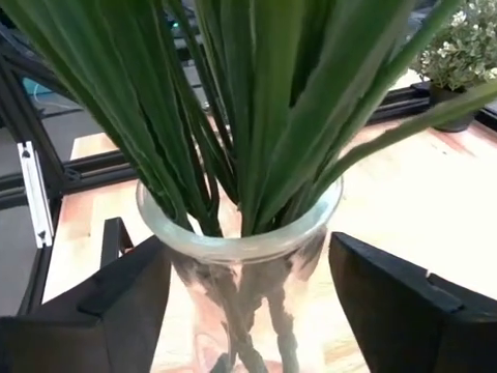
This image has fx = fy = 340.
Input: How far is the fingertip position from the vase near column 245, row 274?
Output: My estimate: 3.0 cm.
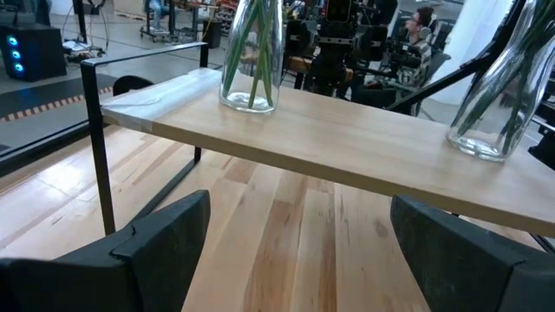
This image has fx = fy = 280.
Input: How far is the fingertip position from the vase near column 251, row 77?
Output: My estimate: 18.3 cm.
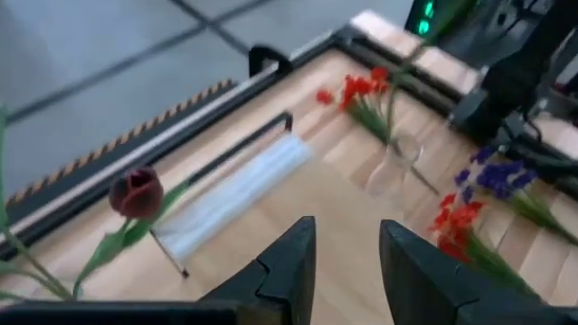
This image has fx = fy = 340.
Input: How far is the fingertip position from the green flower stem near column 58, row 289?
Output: My estimate: 33.9 cm.
